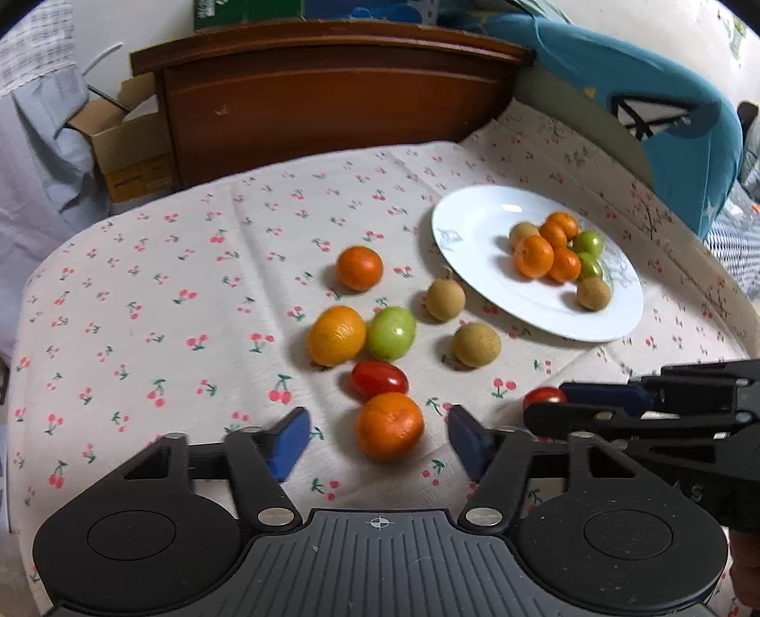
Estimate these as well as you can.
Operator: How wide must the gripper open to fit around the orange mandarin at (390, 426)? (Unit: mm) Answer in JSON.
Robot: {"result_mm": 33}
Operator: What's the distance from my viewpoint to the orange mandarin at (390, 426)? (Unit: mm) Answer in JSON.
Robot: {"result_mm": 156}
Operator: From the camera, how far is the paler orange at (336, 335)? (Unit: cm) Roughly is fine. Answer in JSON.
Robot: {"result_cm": 19}
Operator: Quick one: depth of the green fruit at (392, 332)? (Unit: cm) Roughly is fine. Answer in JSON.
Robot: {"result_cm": 20}
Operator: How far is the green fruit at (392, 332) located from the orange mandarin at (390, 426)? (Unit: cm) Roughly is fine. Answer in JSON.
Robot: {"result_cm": 6}
